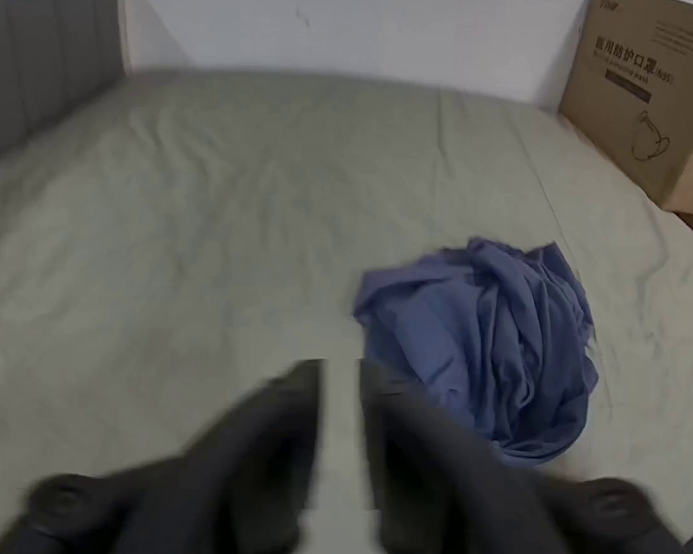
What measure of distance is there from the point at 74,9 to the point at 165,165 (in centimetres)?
60.0

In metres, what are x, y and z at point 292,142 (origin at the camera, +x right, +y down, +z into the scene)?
(-0.098, -0.239, 0.608)

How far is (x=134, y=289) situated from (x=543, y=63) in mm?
1290

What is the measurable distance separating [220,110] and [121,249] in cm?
44.5

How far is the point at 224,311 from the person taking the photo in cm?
35.2

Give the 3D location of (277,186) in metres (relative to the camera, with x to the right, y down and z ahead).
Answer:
(-0.102, -0.131, 0.508)

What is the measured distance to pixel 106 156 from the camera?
516 millimetres

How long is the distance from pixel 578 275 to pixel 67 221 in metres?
0.72

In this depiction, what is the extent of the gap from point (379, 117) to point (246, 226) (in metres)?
0.46

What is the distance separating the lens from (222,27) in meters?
0.85

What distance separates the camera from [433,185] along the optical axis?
1.841 feet

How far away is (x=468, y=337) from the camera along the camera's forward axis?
11.73 inches

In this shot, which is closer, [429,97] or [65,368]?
[65,368]

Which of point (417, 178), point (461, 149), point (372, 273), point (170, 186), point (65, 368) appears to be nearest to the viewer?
point (65, 368)

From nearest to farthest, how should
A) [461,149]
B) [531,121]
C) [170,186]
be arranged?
1. [170,186]
2. [461,149]
3. [531,121]

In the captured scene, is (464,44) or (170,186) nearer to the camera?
(170,186)

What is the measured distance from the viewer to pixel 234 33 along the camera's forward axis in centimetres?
87.2

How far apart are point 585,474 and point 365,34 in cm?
111.6

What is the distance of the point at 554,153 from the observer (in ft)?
2.43

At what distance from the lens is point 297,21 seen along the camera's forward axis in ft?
2.81

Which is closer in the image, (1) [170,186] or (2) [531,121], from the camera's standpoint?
(1) [170,186]

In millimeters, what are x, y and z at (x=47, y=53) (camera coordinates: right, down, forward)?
(-694, -466, 512)

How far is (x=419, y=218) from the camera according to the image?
492mm
